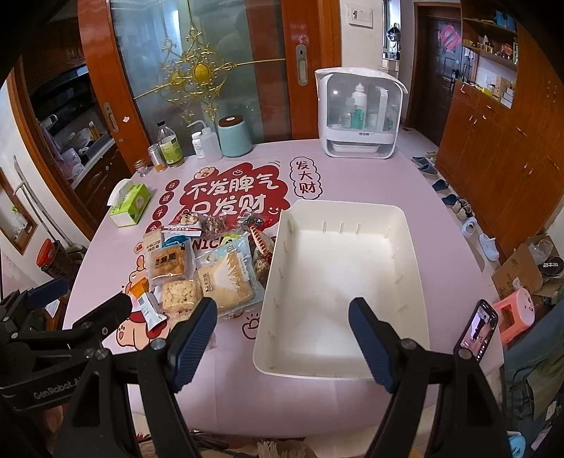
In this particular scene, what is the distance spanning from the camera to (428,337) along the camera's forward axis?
9.01 inches

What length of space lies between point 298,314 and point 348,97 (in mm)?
609

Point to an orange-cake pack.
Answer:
[167,262]

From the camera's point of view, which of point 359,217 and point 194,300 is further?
point 359,217

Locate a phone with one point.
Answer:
[475,329]

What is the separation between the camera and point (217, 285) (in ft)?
1.249

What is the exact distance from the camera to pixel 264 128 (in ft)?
2.555

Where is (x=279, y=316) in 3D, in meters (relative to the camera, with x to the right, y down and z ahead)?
(-0.005, 0.129, 0.362)

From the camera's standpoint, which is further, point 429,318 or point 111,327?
point 429,318

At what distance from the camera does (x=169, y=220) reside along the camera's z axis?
551 mm

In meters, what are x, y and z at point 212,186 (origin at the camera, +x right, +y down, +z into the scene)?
(-0.217, -0.174, 0.625)

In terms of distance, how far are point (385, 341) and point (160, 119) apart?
0.963 meters

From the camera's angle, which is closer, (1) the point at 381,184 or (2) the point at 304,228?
(2) the point at 304,228

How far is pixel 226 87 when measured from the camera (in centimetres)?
61.5

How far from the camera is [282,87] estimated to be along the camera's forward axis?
24.99 inches

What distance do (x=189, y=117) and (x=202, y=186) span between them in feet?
1.121

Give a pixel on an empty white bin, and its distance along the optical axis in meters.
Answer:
(338, 282), 0.399 meters

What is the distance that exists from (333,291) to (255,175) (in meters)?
0.425

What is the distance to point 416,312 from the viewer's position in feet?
0.917

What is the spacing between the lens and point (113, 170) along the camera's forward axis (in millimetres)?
1327

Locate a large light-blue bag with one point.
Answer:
(225,278)
